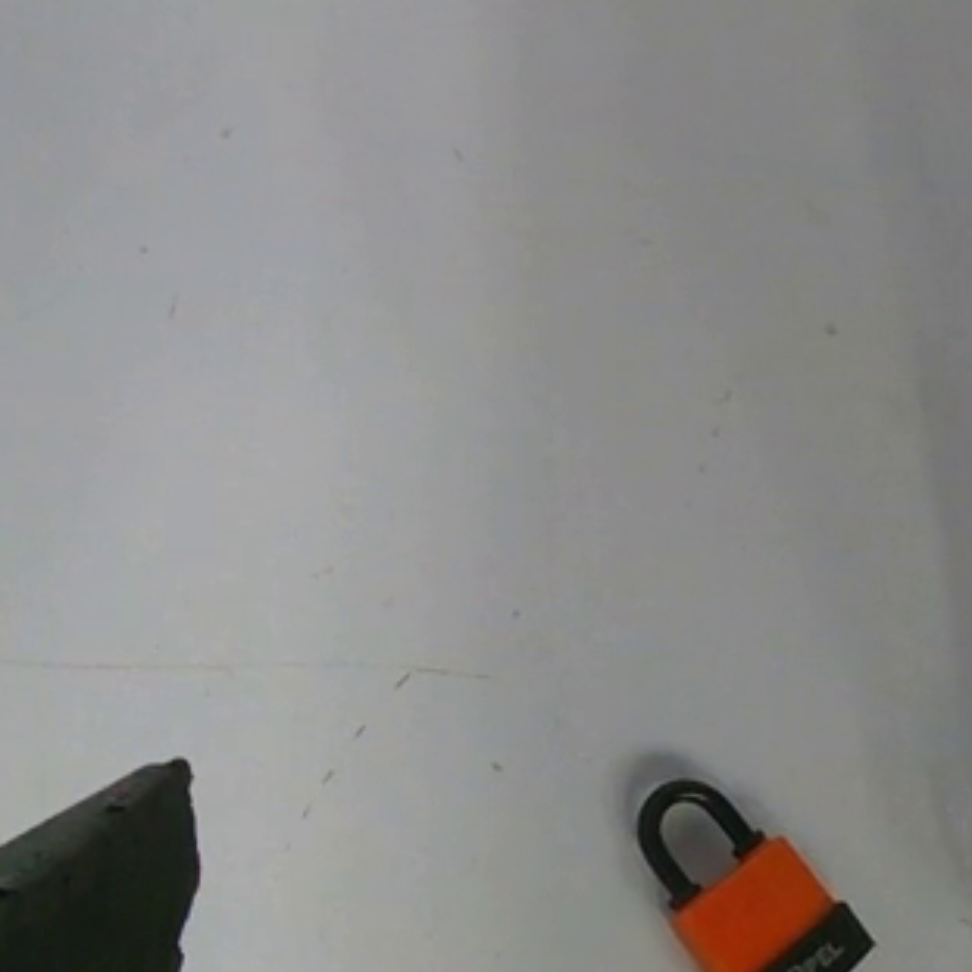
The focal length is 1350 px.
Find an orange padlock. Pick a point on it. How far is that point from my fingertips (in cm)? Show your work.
Where the fingertips would meet: pixel (586, 802), depth ≈ 14.9 cm
Orange padlock: pixel (770, 932), depth ≈ 36.7 cm
Ahead = object depth - fingertip depth = 36.7 - 14.9 = 21.8 cm
Right of the fingertips ≈ 4.8 cm
Down from the fingertips ≈ 6.4 cm
Straight-line distance = √(ahead² + right² + down²) = √(21.8² + 4.8² + 6.4²) = 23.2 cm
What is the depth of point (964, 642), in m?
0.458
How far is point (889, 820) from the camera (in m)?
0.421
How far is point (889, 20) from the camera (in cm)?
55.9
